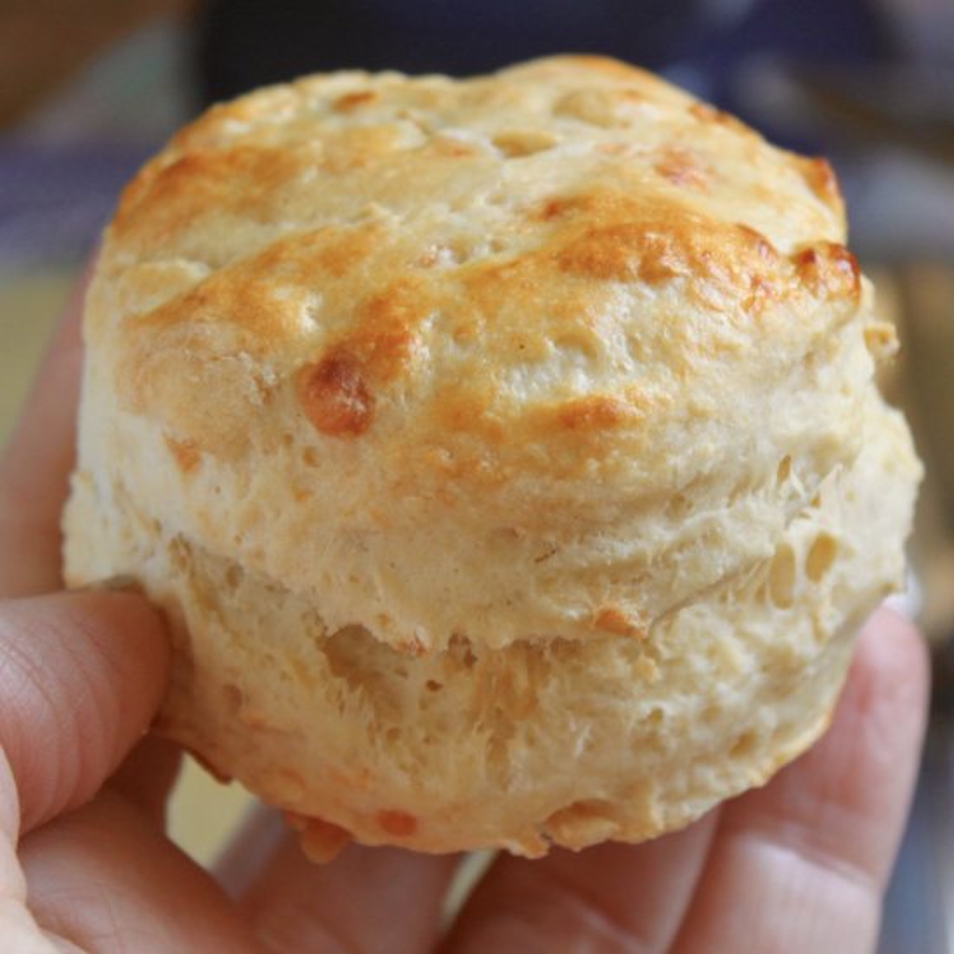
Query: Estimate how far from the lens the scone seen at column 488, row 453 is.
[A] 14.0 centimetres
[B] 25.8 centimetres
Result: A
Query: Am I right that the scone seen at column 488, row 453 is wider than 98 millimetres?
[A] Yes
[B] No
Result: B
